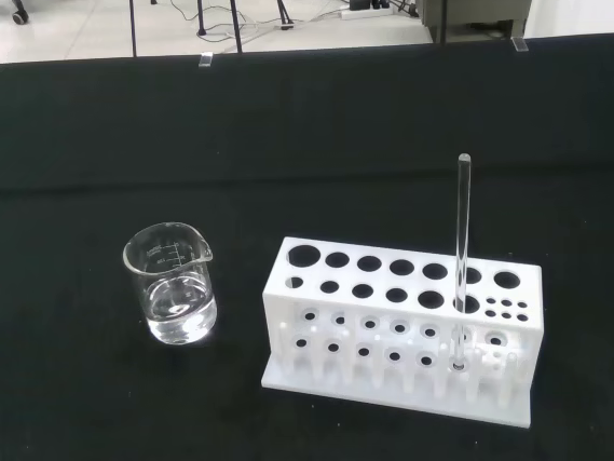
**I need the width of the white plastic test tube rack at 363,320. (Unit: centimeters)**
13.2

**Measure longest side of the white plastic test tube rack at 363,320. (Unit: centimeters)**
22.7

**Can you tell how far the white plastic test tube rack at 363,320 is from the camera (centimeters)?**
54.6

